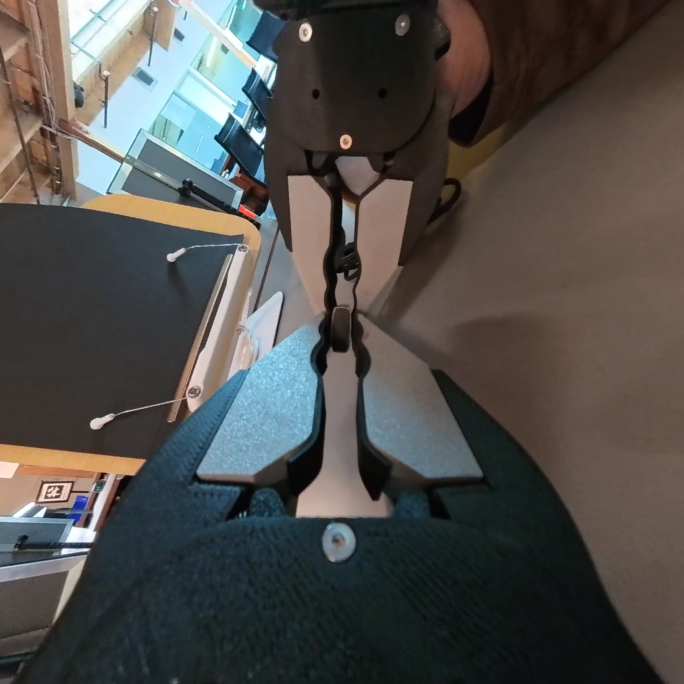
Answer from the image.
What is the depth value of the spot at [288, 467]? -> 6.7 centimeters.
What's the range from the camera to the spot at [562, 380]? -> 12.9 centimeters.
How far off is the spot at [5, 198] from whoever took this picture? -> 475.5 centimeters.
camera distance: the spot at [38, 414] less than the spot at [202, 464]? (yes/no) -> No.
